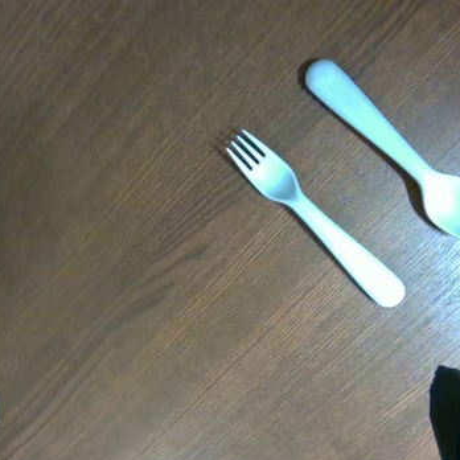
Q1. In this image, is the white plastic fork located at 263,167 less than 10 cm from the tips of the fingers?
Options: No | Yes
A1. No

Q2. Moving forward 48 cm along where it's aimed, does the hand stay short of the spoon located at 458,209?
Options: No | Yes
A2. No

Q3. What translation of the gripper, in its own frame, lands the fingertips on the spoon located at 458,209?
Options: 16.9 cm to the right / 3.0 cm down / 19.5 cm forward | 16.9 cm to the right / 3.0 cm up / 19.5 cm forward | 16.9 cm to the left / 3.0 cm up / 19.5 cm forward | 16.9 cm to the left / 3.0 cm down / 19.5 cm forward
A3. 16.9 cm to the right / 3.0 cm down / 19.5 cm forward

